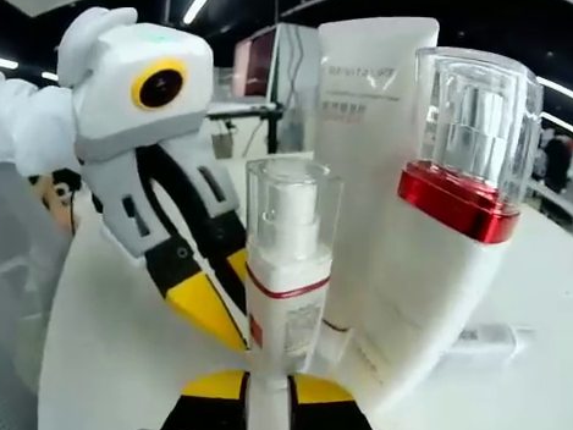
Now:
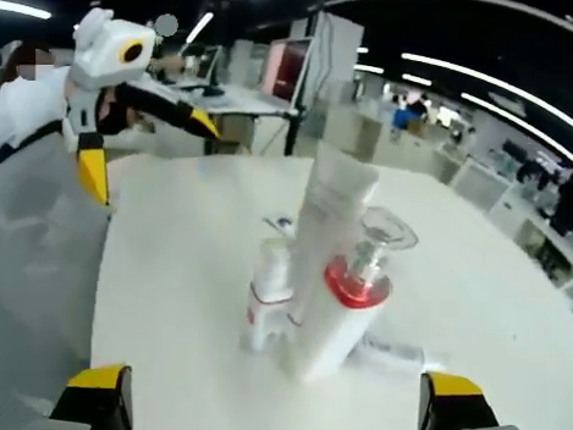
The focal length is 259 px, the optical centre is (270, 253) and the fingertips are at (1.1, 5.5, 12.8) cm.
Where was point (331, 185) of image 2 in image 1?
[360, 63]
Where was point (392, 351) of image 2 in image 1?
[479, 336]
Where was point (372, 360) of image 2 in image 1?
[455, 358]
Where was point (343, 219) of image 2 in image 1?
[397, 100]
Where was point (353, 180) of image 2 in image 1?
[397, 34]
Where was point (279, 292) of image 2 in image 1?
[303, 265]
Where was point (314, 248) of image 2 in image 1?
[352, 171]
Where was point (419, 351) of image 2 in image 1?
[507, 328]
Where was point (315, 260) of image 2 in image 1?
[359, 193]
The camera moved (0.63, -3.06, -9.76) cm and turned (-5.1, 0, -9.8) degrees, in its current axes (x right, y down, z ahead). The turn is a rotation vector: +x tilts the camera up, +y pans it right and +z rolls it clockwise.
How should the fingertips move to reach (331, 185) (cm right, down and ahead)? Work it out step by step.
In image 1: (360, 63)
Lens distortion: too large to triangulate
Depth: about 17.0 cm
Right of the camera: about 4.2 cm
Down from the camera: about -4.7 cm
From the fingertips = (right, down, depth) - fingertips = (4.2, -4.7, 17.0) - (1.1, 5.5, 12.8) = (3.1, -10.2, 4.2) cm
Between the fingers? no
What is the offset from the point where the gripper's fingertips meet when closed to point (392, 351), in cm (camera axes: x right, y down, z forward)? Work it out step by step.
In image 1: (479, 336)
Lens distortion: too large to triangulate
Depth: about 23.0 cm
Right of the camera: about 12.4 cm
Down from the camera: about 9.9 cm
From the fingertips = (right, down, depth) - fingertips = (12.4, 9.9, 23.0) - (1.1, 5.5, 12.8) = (11.3, 4.4, 10.2) cm
Between the fingers? no
